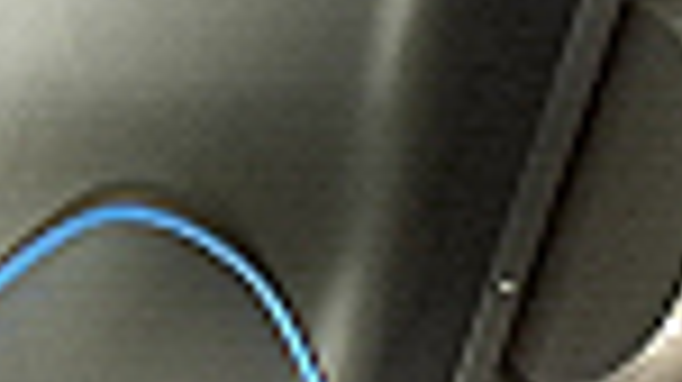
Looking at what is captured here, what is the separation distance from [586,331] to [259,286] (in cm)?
8.8

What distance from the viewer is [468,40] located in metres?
0.229

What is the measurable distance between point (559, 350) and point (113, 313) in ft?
0.387

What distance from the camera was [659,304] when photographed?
0.620 feet

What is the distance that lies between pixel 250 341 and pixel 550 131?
10.1cm

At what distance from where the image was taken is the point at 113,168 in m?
0.212

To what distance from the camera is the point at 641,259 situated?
195 millimetres

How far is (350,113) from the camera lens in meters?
0.231

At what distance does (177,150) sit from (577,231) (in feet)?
0.352

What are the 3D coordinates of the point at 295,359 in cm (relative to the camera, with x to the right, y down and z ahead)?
(-1.4, 4.9, 23.9)

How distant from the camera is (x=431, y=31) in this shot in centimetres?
23.0

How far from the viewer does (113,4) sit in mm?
205

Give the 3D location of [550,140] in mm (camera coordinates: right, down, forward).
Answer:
(53, -13, 214)

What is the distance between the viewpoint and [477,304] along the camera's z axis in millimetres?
226

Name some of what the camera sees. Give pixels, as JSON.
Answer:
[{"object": "thin blue cable", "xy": [213, 250]}]
